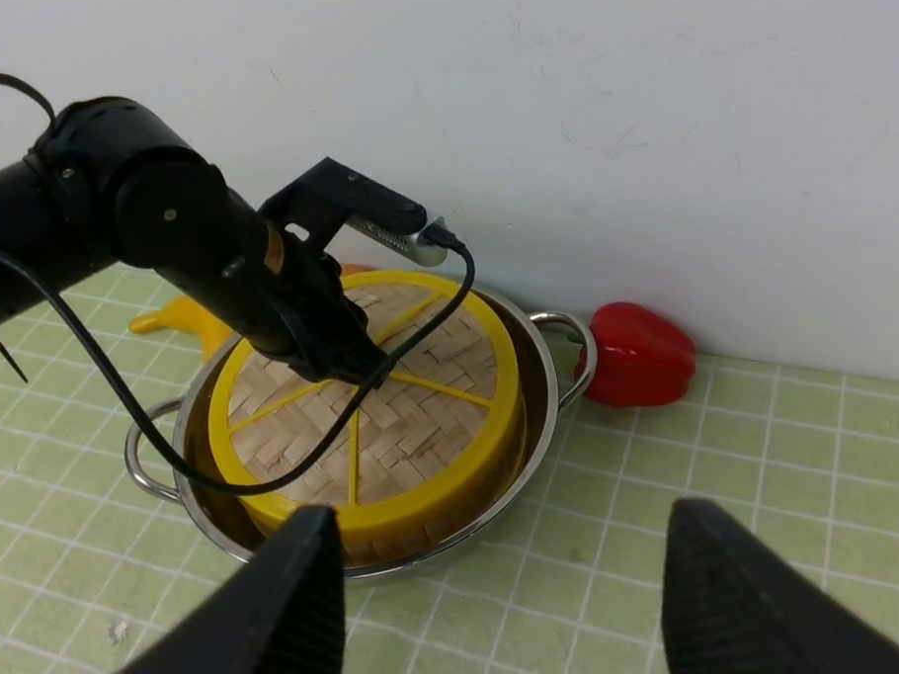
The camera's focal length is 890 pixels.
<question>Teleop here, how wide is the red pepper so I can set the jaws in inches? No need to be exact. Digits only.</question>
<answer>3</answer>
<question>How far does the pot lie from the point of view of this shot in inches? No need to be exact. Digits only.</question>
<answer>24</answer>
